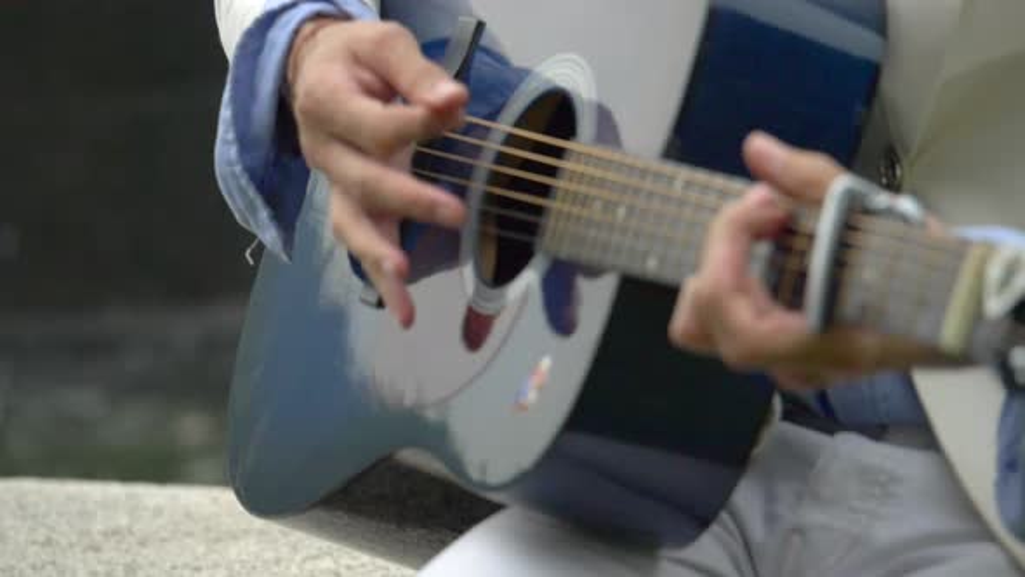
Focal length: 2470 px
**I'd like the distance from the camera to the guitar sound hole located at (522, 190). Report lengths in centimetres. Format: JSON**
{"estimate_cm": 126.2}

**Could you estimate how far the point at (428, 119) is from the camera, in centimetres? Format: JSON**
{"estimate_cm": 116.6}

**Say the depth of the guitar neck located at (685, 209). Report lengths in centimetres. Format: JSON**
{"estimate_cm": 107.4}

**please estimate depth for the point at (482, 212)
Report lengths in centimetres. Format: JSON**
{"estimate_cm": 127.2}

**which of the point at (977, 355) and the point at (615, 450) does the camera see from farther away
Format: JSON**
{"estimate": "point at (615, 450)"}

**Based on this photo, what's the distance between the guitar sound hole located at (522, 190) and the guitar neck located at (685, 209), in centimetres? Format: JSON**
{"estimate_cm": 20.1}

